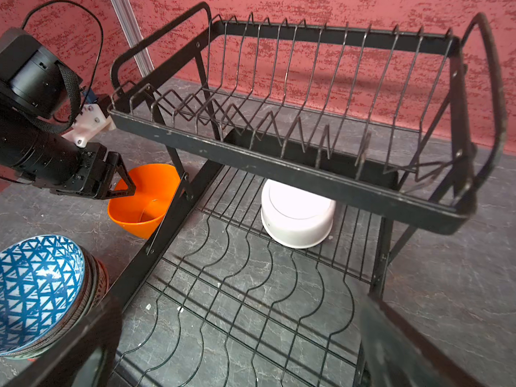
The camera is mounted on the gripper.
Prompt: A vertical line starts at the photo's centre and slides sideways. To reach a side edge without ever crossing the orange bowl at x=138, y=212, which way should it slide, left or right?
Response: Right

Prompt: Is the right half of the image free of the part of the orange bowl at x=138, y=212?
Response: Yes

